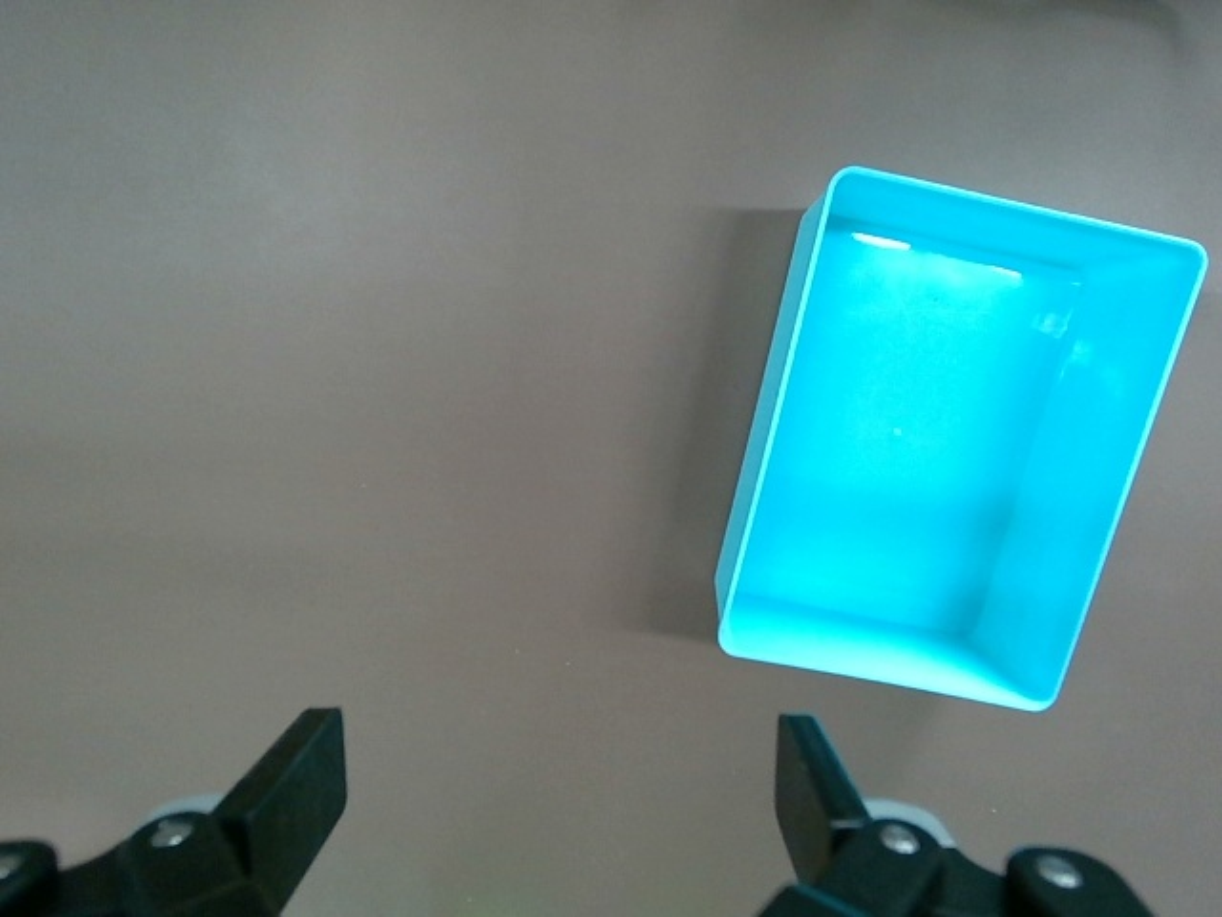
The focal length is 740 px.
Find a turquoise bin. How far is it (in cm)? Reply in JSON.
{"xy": [974, 352], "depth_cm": 56.1}
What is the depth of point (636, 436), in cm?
57.1
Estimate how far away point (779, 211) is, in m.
0.54
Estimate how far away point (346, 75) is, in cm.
52.0
